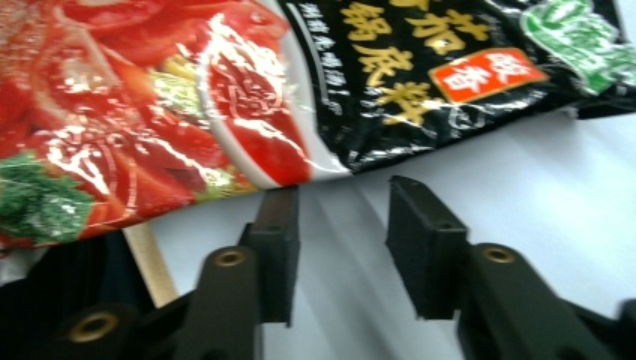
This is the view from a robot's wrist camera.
The spot at 234,266 and the spot at 435,129: which is further from the camera?
the spot at 435,129

The spot at 416,44 and the spot at 419,204: which is further from the camera?
the spot at 416,44

Tell me the distance from the viewpoint to the spot at 188,87. Use centimetres.
approximately 10.2 centimetres

